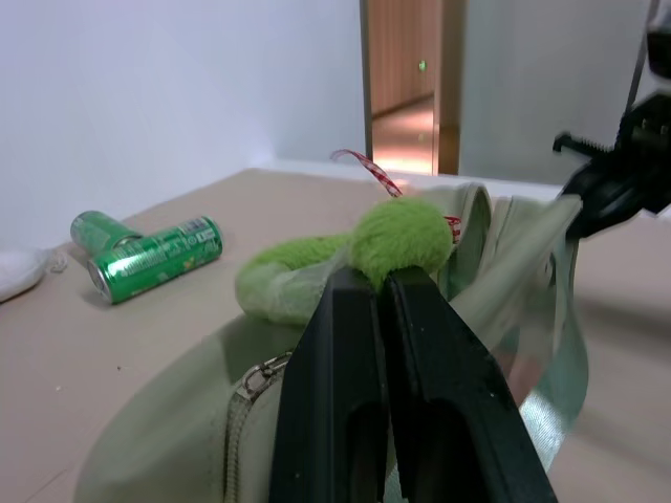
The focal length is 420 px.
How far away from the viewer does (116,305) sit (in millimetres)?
448

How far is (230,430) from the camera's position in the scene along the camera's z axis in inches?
3.13

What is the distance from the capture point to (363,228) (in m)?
0.093

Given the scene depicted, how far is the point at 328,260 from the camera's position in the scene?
0.118 meters

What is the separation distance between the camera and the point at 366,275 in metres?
0.084

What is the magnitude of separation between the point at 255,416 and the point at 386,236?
45 mm

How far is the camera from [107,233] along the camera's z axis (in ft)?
1.669

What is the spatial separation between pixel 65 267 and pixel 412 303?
0.597 m

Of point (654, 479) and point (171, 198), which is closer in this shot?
point (654, 479)

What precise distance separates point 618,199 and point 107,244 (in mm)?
496

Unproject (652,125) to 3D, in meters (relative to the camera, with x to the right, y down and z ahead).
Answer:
(0.175, -0.070, 0.229)

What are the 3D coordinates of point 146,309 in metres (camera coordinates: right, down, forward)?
(-0.200, 0.062, 0.437)

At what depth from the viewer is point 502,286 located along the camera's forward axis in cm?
10.6

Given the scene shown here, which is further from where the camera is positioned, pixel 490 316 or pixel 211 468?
pixel 490 316

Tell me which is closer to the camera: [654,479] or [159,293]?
[654,479]

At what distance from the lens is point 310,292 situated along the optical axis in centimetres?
10.1

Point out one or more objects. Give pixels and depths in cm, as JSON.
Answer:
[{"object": "lime plush", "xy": [393, 236], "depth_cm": 9.0}]
